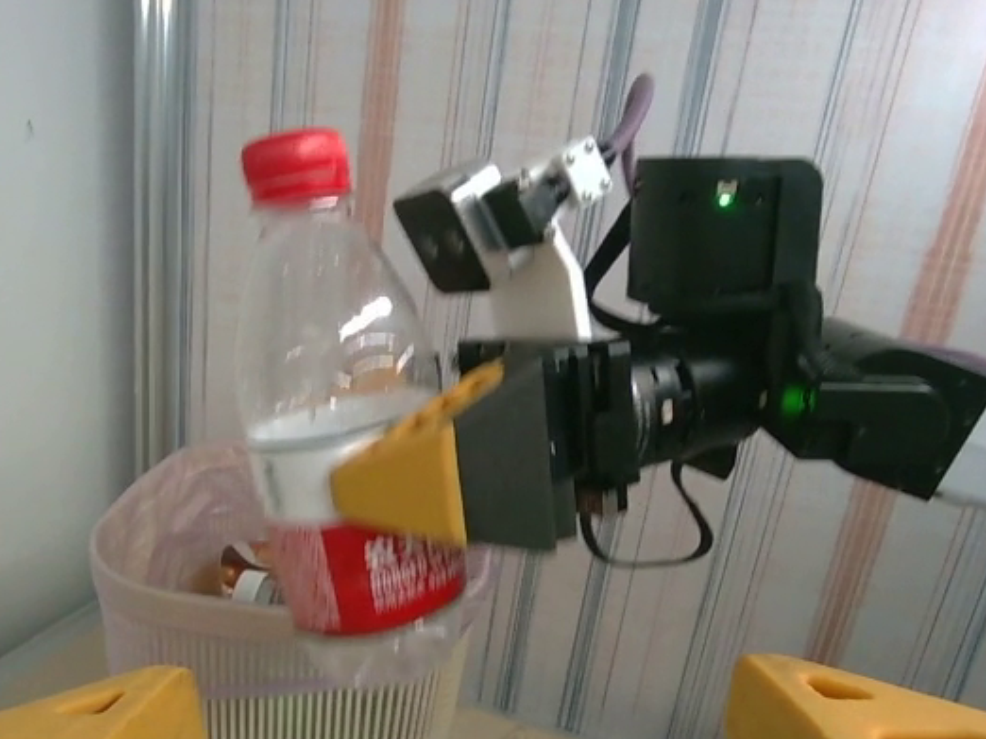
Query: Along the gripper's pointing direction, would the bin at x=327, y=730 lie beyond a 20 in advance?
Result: No
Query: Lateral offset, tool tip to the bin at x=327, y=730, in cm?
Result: 7 cm left or so.
